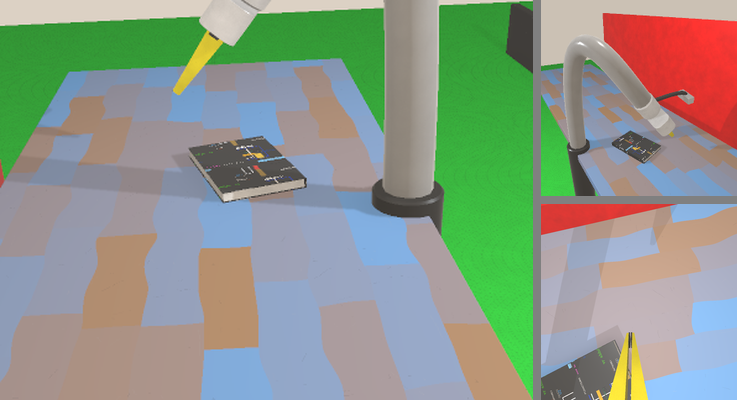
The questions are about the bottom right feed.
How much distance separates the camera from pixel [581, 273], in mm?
255mm

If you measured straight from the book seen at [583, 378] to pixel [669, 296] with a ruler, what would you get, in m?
0.221m

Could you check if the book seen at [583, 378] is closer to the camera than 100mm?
no

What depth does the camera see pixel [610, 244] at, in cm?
25.9cm

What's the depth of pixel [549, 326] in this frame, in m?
0.246m

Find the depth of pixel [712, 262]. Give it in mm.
242mm

